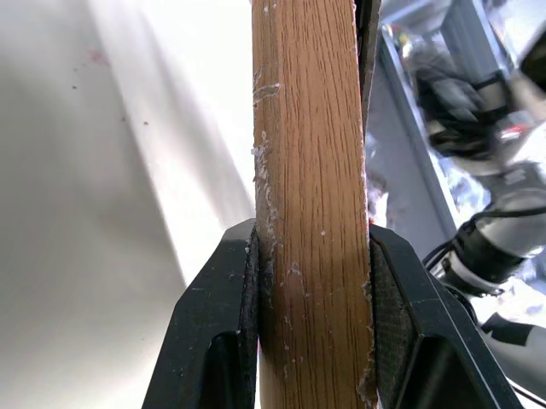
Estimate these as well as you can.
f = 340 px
So which is further, the spot at x=78, y=219 or the spot at x=77, y=39? Answer in a sentence.
The spot at x=77, y=39 is farther.
Of the spot at x=169, y=137 and the spot at x=384, y=279, which one is farther from the camera? Answer in a sentence.
The spot at x=169, y=137 is further.
Looking at this photo, what's the depth of the spot at x=122, y=187? Answer in a sentence.
I'd say 16.3 cm.
What's the depth of the spot at x=350, y=191 in this frame? Tell me briefly.
Looks like 8.0 cm.
Can you tell how far the spot at x=402, y=239 is from the camera? Tell me briefly.
Close to 8.0 cm.
